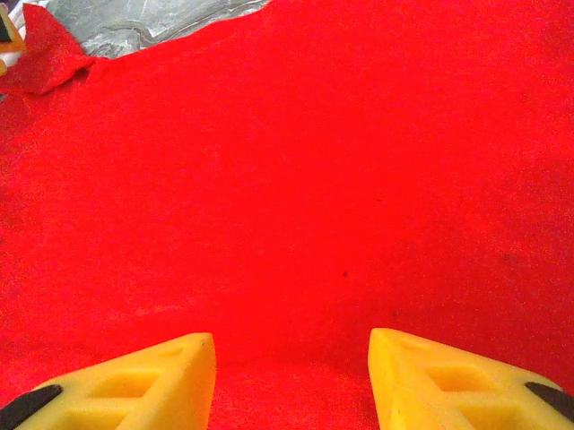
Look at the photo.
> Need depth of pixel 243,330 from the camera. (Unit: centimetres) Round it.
16 centimetres
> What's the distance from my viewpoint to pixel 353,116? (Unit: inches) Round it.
7 inches
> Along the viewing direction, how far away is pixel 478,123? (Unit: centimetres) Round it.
15 centimetres
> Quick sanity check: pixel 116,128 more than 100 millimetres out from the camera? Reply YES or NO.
YES
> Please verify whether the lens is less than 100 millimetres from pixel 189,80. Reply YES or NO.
NO
